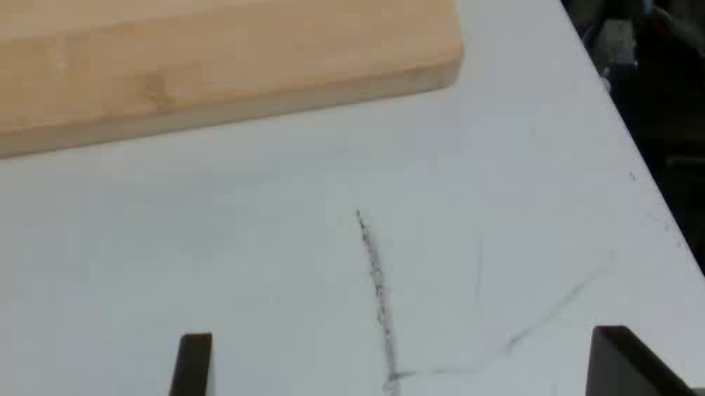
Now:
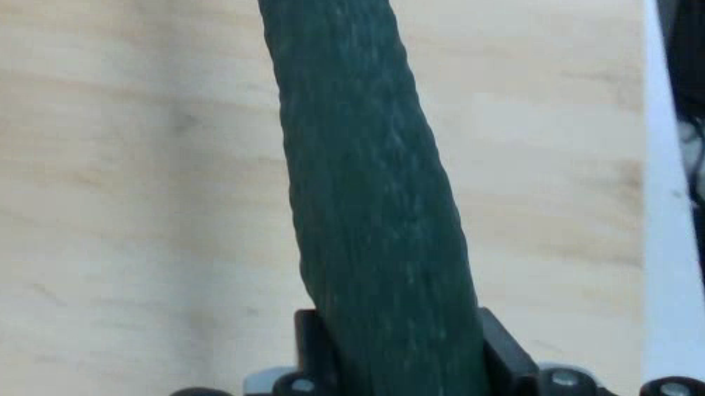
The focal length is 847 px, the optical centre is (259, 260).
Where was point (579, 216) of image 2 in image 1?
out of view
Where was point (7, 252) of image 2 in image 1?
out of view
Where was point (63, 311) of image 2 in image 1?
out of view
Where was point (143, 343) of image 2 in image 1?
out of view
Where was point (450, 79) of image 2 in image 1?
out of view
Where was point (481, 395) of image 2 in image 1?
out of view
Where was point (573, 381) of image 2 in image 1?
on the gripper
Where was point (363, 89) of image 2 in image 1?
out of view
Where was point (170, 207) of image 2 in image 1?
out of view
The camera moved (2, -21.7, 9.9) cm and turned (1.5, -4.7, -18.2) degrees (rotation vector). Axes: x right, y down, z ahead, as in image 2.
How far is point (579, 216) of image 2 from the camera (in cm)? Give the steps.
Same point in image 1: out of view, so can't triangulate
Estimated depth ≈ 34.6 cm
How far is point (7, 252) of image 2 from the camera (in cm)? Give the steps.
Same point in image 1: out of view, so can't triangulate
Estimated depth ≈ 33.2 cm
